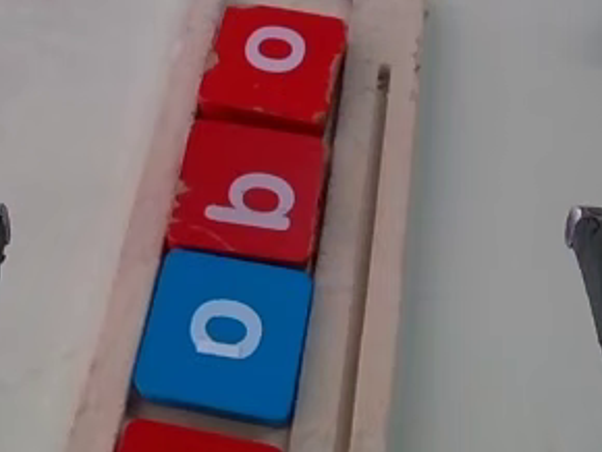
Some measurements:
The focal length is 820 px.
### I need the width of the blue block seen at 227,324. Report lengths in cm.
3.1

